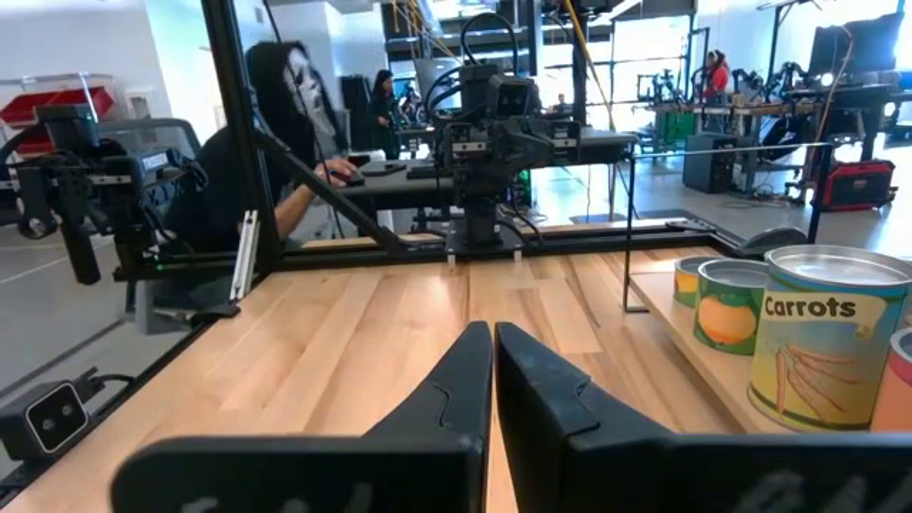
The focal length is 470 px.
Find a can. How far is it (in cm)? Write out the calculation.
Pixel: (733, 278)
Endpoints: (721, 350), (734, 260)
Size in pixels = √((734 − 721)² + (350 − 260)²) = 91 px
Physical size ≈ 7.7 cm
Distance = focal length × physical size / size in pixels = 470 × 7.7 / 91 = 39.8 cm
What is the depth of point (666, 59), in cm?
413.4
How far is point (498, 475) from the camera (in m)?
0.330
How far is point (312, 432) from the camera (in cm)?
38.9
